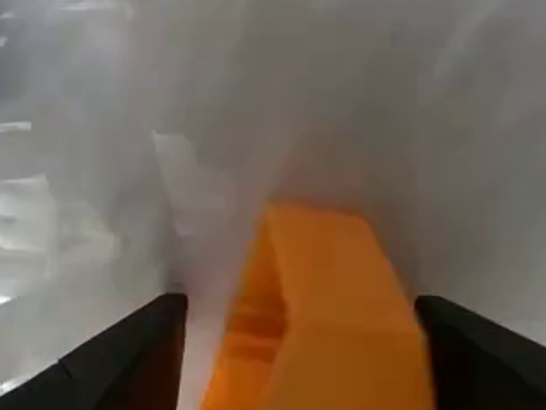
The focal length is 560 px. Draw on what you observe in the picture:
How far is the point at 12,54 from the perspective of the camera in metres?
0.082

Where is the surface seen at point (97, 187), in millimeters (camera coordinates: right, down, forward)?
(-31, -3, 96)

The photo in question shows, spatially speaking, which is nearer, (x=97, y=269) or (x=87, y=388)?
(x=87, y=388)

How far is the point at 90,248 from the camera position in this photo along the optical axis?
10.2cm

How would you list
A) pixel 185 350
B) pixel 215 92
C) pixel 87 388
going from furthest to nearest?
pixel 185 350 → pixel 215 92 → pixel 87 388

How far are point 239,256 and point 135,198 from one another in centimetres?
2.3

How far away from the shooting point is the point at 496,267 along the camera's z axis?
0.118 metres

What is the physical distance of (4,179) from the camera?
0.092 meters

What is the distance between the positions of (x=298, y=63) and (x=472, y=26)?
2.8 centimetres

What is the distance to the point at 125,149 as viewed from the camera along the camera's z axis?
3.67 inches

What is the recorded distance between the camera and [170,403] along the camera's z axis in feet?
0.310

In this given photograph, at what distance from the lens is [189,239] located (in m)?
0.104

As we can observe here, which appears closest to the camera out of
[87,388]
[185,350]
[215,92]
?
[87,388]

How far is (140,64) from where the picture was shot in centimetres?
8.6

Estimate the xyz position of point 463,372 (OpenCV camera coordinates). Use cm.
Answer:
(2.8, 2.5, 8.5)

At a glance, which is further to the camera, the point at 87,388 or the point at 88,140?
the point at 88,140

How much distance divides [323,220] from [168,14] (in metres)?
0.044

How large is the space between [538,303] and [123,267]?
0.089 metres

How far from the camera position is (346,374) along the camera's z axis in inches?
3.14

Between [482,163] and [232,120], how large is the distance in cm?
4.7

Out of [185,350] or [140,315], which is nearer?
[140,315]

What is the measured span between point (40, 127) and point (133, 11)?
24mm

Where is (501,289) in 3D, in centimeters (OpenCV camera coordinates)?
(4.8, 1.8, 12.2)
